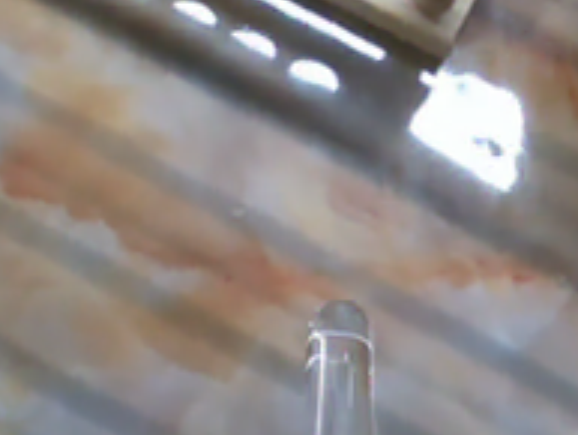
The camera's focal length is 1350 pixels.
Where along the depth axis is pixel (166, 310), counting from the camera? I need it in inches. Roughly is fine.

About 17 inches.

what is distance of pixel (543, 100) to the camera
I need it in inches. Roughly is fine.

About 19 inches.

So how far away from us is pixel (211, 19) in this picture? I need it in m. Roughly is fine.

About 0.48 metres.

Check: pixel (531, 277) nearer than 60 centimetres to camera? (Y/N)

Y.

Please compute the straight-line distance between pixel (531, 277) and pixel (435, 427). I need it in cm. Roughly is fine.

About 6 centimetres.

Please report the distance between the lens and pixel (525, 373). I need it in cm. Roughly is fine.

About 45 centimetres.

